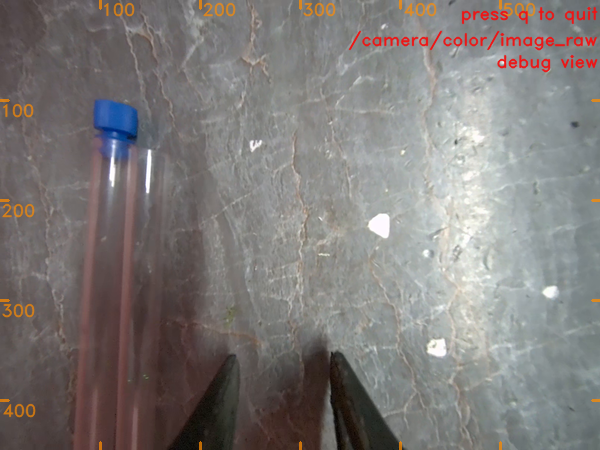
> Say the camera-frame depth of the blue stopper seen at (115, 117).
9.3cm
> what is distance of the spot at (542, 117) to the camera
9.7cm
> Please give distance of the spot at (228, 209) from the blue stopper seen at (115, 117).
5.4cm
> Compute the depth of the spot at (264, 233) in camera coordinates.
10.5cm
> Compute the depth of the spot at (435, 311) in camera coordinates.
10.0cm
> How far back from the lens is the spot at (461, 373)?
10.0cm
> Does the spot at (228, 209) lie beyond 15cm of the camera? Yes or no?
no
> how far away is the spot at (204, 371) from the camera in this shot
10.7cm
